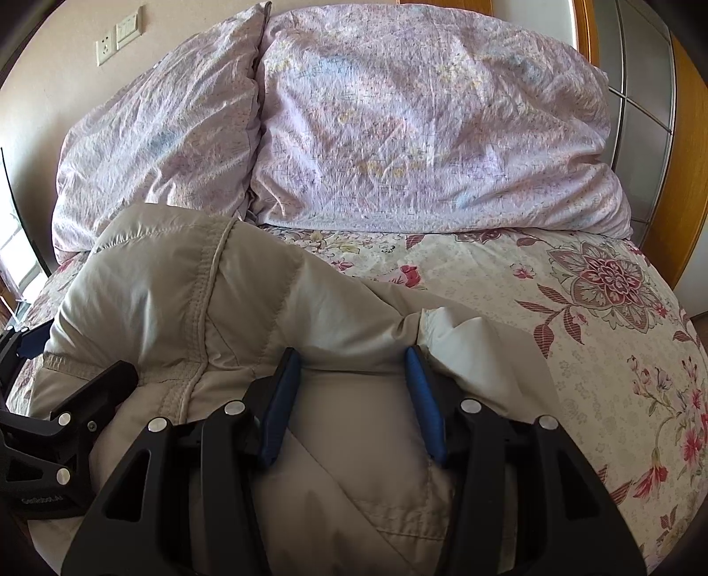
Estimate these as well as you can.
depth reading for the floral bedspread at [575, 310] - 19 cm
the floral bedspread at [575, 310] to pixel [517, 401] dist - 18 cm
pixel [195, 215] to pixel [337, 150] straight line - 21 cm
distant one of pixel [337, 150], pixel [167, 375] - pixel [337, 150]
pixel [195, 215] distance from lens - 13 cm
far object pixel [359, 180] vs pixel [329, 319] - pixel [359, 180]
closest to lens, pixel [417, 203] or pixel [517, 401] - pixel [517, 401]
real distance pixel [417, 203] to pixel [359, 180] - 7 cm
